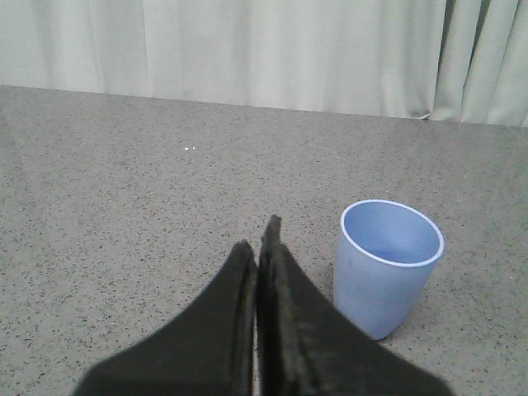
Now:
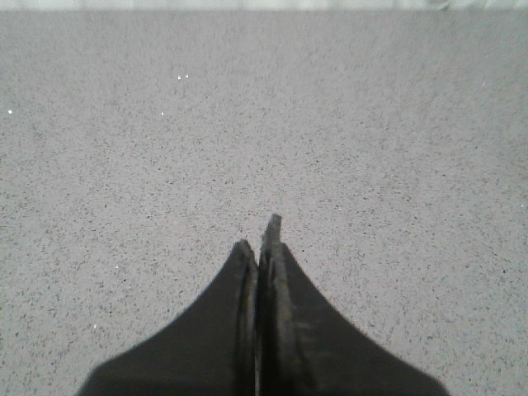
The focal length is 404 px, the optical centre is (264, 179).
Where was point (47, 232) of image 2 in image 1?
[37, 265]
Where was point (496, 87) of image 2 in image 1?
[475, 180]
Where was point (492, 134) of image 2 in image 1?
[476, 216]
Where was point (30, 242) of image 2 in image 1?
[18, 272]
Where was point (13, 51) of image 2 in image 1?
[36, 117]
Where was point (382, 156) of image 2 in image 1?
hidden
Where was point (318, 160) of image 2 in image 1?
[312, 224]
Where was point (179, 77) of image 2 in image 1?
[186, 149]
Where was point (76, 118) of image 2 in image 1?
[85, 172]
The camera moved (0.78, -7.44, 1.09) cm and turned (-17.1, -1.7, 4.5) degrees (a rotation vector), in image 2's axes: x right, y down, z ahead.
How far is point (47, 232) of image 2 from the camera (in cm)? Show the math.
Same point in image 1: (37, 265)
Lens distortion: small
With the camera's turn undone = (37, 265) rotated by (17.1, 1.7, -4.5) degrees = (60, 159)
Disparity in y = 159 - 232 = -73 px
Pixels from centre = 159 - 179 = -20 px
Depth = (focal length * move down - pixels from centre * move ahead) / disparity = (404 * (-7.44) - (-20) * 1.09) / (-73) = (-3005.76 - (-21.8)) / (-73) = -2983.96 / (-73) = 40.9 cm
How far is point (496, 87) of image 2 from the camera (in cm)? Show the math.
Same point in image 1: (475, 180)
Lens distortion: small
With the camera's turn undone = (475, 180) rotated by (17.1, 1.7, -4.5) degrees = (497, 36)
Disparity in y = 36 - 87 = -51 px
Pixels from centre = 36 - 179 = -143 px
Depth = (focal length * move down - pixels from centre * move ahead) / disparity = (404 * (-7.44) - (-143) * 1.09) / (-51) = (-3005.76 - (-155.87)) / (-51) = -2849.89 / (-51) = 55.9 cm
